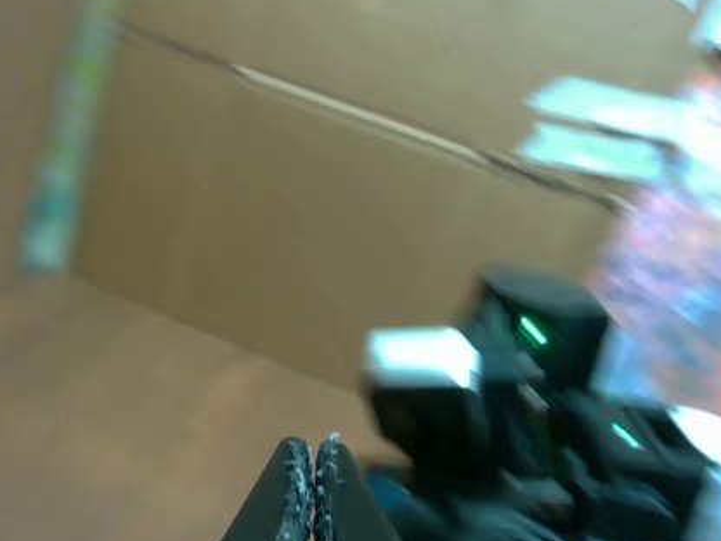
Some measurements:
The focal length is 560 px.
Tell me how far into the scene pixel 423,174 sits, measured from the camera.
82.9 centimeters.

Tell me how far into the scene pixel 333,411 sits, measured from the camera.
87.4 centimeters.

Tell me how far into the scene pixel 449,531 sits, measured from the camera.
21.9 centimeters.

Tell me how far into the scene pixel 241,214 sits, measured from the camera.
87.3 centimeters.

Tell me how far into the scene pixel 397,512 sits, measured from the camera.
22.9 centimeters.

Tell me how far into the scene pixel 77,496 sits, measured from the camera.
54.8 centimeters.

